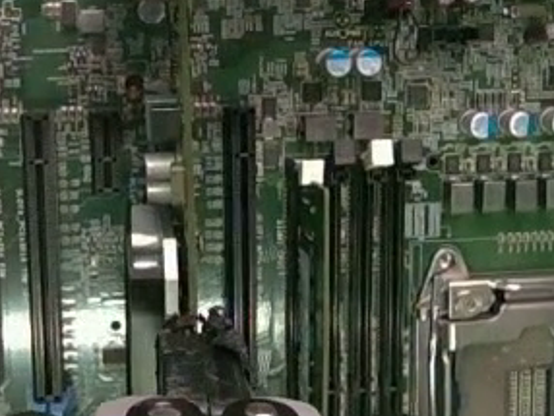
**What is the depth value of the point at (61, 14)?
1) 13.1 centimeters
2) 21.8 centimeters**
2)

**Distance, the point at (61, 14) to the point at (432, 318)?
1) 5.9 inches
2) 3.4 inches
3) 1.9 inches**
1)

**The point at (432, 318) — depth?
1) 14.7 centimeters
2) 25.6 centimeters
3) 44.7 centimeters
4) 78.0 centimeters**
2)

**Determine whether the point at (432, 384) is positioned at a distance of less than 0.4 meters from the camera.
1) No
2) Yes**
2)

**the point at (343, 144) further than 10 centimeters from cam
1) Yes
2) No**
1)

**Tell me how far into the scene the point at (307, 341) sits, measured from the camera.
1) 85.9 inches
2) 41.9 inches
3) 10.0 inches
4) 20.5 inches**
3)

